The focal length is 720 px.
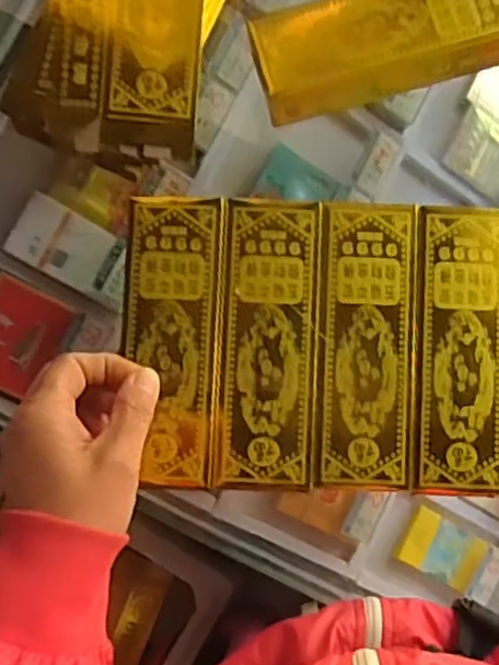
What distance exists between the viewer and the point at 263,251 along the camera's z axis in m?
0.503

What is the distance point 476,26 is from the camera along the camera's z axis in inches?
20.65

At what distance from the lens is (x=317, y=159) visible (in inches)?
25.49

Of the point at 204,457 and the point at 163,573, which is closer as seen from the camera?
the point at 204,457

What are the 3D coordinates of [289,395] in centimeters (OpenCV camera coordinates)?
(2.7, 4.3, 47.8)

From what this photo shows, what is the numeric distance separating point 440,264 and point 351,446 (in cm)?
13.8

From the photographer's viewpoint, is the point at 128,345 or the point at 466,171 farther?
the point at 466,171

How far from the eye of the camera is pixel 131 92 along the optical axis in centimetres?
54.3

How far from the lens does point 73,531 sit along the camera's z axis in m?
0.334

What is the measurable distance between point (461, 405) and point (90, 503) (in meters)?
0.252

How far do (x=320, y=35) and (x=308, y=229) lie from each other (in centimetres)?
13.8

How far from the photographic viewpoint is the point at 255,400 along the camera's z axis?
48.0cm

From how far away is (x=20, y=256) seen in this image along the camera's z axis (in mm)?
589

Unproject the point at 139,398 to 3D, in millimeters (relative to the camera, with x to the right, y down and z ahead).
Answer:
(-56, 36, 380)

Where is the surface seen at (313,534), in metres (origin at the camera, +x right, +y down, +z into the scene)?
(0.059, 0.186, 0.641)

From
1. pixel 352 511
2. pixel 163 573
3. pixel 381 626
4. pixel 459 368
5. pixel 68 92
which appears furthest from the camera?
pixel 163 573

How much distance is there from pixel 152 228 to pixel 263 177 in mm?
162

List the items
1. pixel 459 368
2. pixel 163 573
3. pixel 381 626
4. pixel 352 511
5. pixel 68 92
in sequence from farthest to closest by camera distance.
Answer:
1. pixel 163 573
2. pixel 352 511
3. pixel 68 92
4. pixel 459 368
5. pixel 381 626

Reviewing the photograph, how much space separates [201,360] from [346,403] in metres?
0.100

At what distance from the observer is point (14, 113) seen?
56.3 cm

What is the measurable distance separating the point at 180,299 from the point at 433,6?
0.885 feet

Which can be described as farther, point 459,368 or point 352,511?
point 352,511

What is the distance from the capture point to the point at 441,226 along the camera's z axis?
1.627 ft
